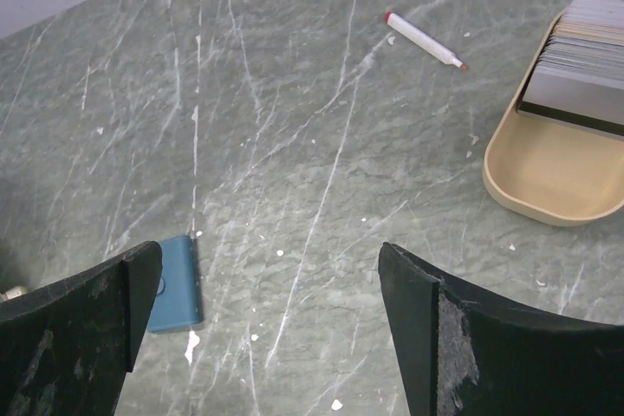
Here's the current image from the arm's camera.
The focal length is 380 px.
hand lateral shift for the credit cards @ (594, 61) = 24 centimeters to the right.
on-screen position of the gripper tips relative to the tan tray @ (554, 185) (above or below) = Below.
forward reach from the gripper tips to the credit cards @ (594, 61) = 19 centimeters.
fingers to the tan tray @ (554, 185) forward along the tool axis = 14 centimeters.
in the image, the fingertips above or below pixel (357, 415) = Above.
